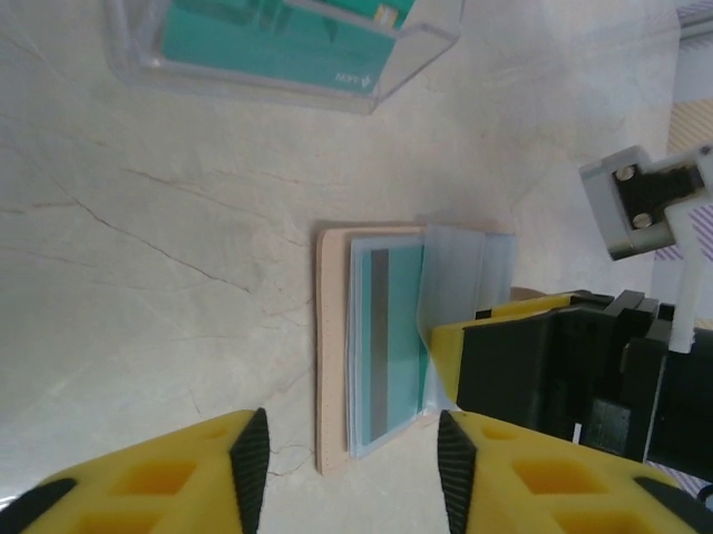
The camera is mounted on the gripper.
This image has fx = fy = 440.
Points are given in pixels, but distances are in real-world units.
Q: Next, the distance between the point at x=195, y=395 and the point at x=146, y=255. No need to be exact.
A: About 0.05 meters.
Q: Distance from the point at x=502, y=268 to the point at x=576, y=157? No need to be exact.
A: About 0.18 meters.
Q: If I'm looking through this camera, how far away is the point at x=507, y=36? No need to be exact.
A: About 0.28 meters.
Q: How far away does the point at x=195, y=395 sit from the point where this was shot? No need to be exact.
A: About 0.14 meters.
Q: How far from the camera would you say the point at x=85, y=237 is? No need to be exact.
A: About 0.12 meters.
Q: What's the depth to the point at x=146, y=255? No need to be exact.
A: About 0.13 meters.
